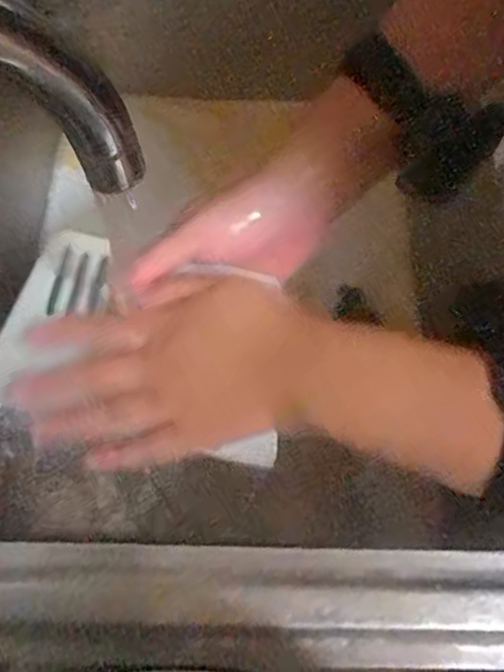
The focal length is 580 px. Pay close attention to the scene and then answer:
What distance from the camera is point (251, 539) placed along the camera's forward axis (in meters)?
0.320

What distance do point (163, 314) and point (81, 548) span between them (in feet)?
0.407

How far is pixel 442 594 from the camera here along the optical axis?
0.311m

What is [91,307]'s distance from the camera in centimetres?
34.5

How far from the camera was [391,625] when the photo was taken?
30.6 centimetres

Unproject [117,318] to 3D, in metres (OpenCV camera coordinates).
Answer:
(-0.077, -0.011, 0.337)

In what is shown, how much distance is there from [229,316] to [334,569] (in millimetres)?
138

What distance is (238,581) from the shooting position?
313 mm

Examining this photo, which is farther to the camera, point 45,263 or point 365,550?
point 45,263

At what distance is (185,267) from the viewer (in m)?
0.328

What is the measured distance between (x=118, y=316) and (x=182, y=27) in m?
0.414

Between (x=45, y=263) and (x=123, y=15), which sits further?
(x=123, y=15)

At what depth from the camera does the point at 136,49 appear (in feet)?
2.035

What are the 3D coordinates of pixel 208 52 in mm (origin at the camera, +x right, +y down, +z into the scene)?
(-50, -320, 616)

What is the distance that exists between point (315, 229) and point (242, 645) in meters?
0.214

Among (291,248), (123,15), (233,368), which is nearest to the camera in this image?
(233,368)

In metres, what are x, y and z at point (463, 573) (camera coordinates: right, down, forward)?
(0.108, 0.118, 0.316)

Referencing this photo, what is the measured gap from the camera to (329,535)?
32.2 cm

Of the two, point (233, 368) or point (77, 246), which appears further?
point (77, 246)

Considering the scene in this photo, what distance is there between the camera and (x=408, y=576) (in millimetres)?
314

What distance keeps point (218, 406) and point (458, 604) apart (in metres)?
0.153

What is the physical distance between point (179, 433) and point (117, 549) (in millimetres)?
65

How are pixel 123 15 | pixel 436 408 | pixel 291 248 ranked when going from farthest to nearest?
pixel 123 15 > pixel 291 248 > pixel 436 408
